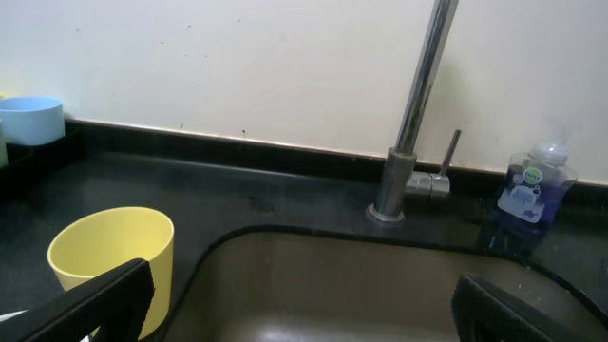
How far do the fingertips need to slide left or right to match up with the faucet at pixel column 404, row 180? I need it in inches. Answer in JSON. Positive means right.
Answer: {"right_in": 4.9}
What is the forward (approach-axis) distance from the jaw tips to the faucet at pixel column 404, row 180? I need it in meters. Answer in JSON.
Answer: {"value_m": 0.278}
